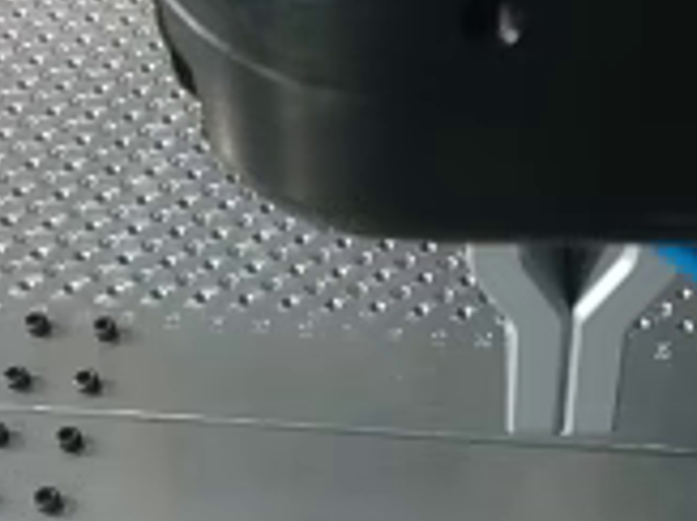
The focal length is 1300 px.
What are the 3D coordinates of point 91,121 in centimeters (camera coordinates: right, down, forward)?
(-13.0, -7.1, 68.7)

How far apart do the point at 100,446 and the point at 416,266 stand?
0.17 m

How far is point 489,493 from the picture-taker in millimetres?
516

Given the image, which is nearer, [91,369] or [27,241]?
[91,369]

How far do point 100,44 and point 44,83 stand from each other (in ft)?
0.13

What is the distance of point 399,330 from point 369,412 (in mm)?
47

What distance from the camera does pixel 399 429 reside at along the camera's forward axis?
54.1cm

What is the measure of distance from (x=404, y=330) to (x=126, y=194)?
0.16 meters

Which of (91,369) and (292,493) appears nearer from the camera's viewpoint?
(292,493)

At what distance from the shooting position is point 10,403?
1.839 feet

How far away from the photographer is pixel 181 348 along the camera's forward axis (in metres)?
0.58

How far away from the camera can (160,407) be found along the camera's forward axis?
0.56m

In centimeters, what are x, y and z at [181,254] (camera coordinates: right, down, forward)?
(-7.8, -0.3, 61.9)

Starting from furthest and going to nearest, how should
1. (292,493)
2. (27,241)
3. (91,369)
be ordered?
(27,241), (91,369), (292,493)

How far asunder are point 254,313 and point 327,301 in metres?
0.03

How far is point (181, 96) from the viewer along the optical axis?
701mm

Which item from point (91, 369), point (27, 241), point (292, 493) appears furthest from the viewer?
point (27, 241)

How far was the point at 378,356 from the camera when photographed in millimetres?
569

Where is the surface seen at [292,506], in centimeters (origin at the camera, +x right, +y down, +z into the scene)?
(-2.2, 9.8, 51.8)

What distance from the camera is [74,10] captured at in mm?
755

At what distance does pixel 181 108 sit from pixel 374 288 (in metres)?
0.16

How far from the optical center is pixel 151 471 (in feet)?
1.75
